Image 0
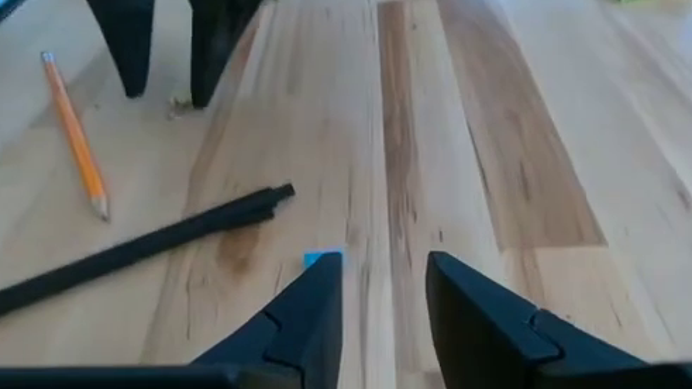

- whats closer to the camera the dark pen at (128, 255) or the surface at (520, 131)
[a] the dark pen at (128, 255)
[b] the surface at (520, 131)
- a
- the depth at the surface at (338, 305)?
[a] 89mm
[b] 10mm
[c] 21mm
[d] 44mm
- a
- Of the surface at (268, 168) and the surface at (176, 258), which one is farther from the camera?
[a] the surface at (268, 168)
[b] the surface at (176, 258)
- a
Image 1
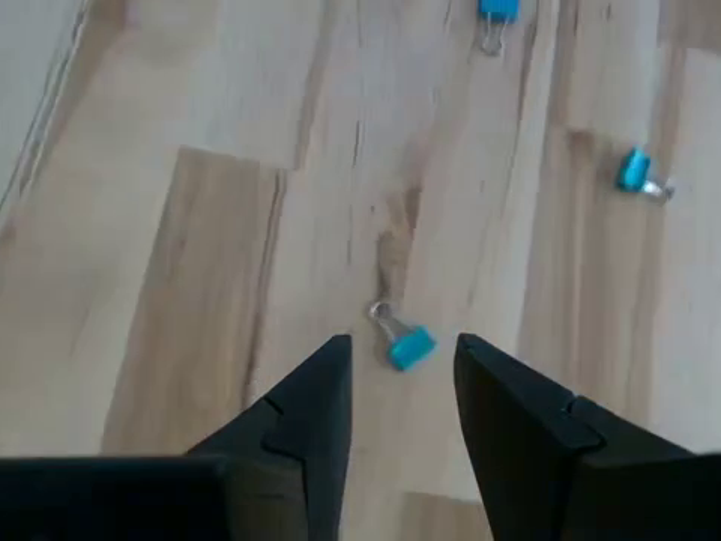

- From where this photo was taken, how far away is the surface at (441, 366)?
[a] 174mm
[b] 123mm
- a
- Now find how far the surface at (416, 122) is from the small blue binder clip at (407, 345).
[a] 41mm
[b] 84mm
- b
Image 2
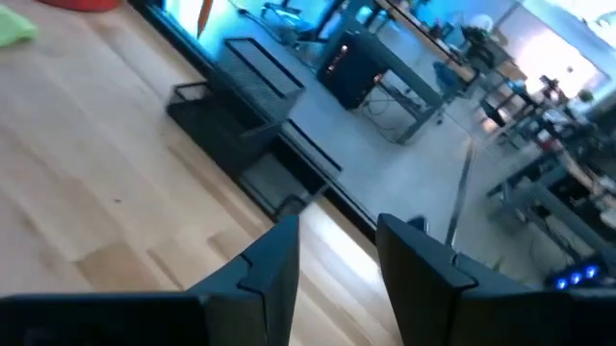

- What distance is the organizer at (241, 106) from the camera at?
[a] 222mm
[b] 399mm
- b
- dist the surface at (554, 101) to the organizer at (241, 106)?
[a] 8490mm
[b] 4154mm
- b
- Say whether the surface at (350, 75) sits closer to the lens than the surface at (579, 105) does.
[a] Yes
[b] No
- a
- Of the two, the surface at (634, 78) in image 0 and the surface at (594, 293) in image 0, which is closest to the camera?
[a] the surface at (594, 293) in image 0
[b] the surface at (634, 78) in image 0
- a
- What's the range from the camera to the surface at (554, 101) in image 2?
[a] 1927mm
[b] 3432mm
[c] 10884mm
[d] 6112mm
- b
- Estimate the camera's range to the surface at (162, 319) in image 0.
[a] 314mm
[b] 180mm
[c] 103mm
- b
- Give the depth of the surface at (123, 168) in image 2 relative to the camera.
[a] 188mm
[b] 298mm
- b
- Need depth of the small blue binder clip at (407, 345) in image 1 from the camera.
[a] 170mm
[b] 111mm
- a
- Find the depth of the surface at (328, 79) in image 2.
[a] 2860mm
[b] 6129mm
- a
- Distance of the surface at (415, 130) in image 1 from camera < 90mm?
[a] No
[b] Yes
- a
